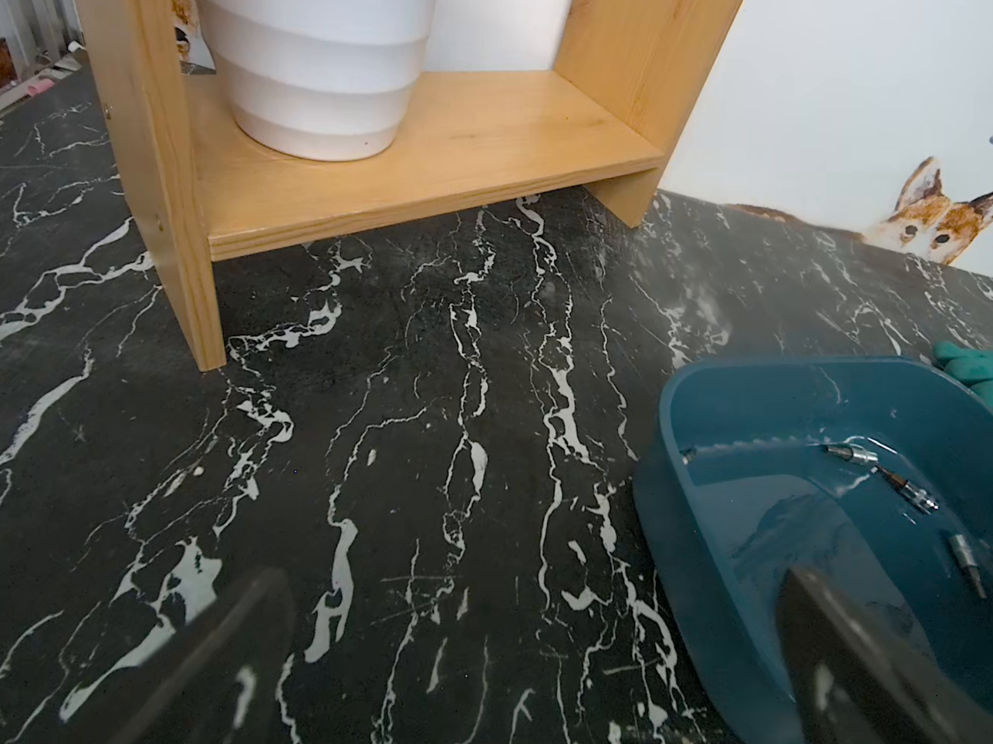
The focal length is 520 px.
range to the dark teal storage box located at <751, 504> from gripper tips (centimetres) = 24.3
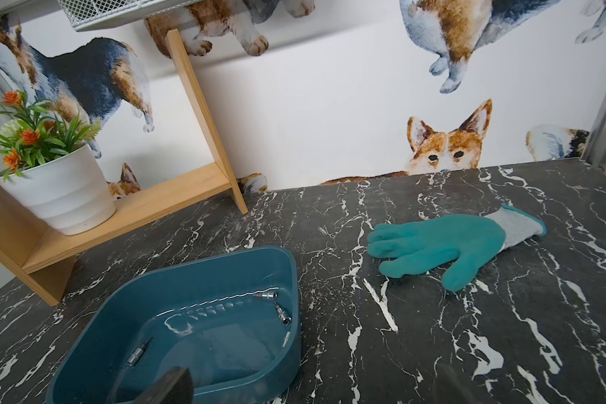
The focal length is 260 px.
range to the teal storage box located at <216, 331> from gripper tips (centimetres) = 27.7
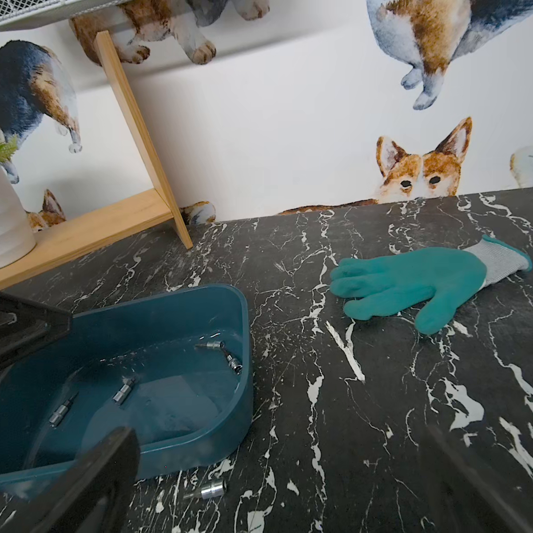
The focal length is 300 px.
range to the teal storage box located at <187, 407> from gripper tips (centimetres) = 23.4
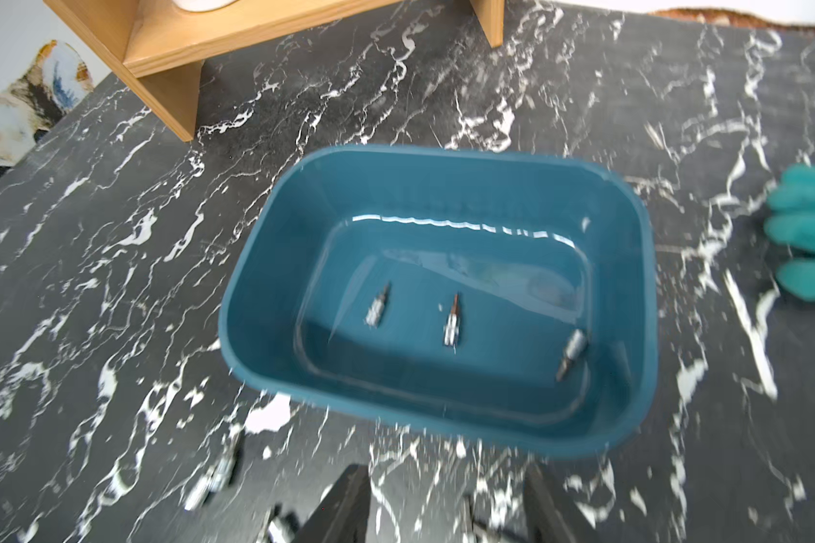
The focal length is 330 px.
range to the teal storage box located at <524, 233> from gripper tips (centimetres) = 20.0
